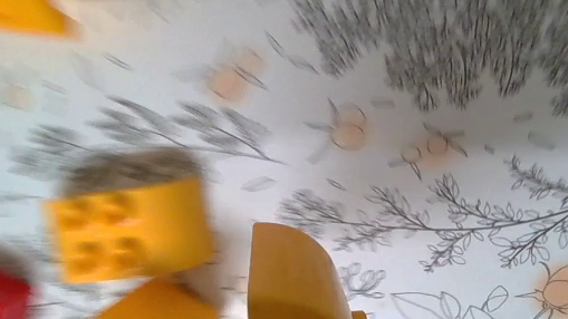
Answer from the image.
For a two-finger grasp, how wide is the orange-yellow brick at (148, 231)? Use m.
roughly 0.030 meters

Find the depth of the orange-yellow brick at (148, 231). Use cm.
It's 15.1 centimeters away.

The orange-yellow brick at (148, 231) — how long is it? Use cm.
Roughly 5.4 centimeters.

